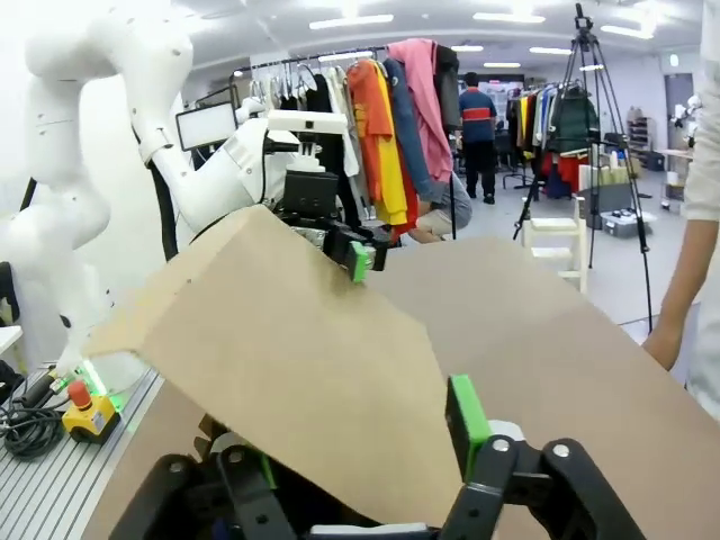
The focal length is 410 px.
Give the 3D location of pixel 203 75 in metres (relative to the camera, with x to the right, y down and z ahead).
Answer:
(-2.299, -2.951, 5.143)

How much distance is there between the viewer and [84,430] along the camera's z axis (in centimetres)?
54.6

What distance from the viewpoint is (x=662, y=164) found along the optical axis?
4.658 m

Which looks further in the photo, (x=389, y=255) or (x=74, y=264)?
(x=389, y=255)

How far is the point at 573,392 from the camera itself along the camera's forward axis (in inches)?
14.18

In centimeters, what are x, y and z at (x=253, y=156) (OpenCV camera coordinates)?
(-12.0, -13.6, 43.5)

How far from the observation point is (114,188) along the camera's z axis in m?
1.446

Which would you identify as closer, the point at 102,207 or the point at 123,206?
the point at 102,207

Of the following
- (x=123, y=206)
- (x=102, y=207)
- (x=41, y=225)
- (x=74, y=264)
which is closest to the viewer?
(x=41, y=225)

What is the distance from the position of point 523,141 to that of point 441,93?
10.317ft

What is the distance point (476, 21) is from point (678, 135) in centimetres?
327.3

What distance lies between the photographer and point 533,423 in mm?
334

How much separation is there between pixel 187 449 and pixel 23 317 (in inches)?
79.99

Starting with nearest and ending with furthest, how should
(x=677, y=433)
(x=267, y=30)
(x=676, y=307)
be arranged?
(x=677, y=433) → (x=676, y=307) → (x=267, y=30)

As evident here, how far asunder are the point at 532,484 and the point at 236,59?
6355 mm

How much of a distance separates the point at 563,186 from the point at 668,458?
13.947 ft

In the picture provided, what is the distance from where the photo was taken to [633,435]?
0.286m

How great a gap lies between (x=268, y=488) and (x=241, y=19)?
4719 mm

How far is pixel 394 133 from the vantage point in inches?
65.97

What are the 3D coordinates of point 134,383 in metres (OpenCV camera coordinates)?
(-0.452, 0.209, 0.711)

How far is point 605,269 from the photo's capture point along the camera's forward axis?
2.517 meters

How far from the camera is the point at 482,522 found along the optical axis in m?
0.077

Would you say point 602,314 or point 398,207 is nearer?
point 602,314
